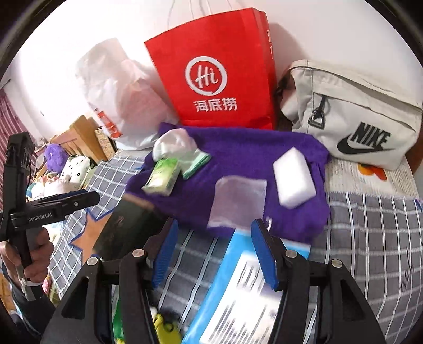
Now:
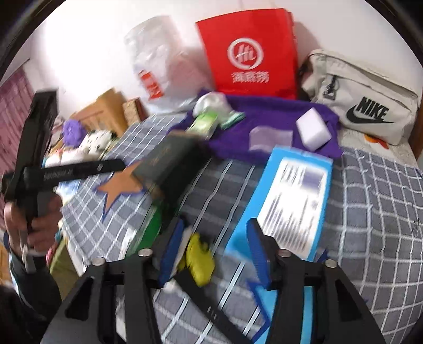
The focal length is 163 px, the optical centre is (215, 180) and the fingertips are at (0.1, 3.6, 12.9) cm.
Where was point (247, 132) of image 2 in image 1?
[212, 183]
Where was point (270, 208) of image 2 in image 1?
[221, 318]
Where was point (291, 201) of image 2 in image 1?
[245, 311]
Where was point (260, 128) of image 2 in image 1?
[228, 178]
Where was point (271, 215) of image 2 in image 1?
[221, 324]
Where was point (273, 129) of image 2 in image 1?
[243, 179]
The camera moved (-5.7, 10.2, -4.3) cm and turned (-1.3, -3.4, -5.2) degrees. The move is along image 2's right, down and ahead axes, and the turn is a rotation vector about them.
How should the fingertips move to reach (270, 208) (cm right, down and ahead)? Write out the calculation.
Match in image 1: (221, 318)
Lens distortion: too large to triangulate
Depth by eye ≈ 16.2 cm
Right of the camera ≈ 5.8 cm
Down from the camera ≈ 3.0 cm
Offset = (right, down, depth) - fingertips = (5.8, 3.0, 16.2) - (0.1, 3.6, 12.9) = (5.7, -0.6, 3.3) cm
Between the fingers? no
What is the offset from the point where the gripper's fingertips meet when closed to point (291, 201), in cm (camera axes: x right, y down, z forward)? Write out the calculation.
Match in image 1: (245, 311)
Lens distortion: too large to triangulate
Depth by eye ≈ 16.0 cm
Right of the camera ≈ 8.1 cm
Down from the camera ≈ 2.3 cm
Offset = (right, down, depth) - fingertips = (8.1, 2.3, 16.0) - (0.1, 3.6, 12.9) = (8.0, -1.3, 3.1) cm
Between the fingers? no
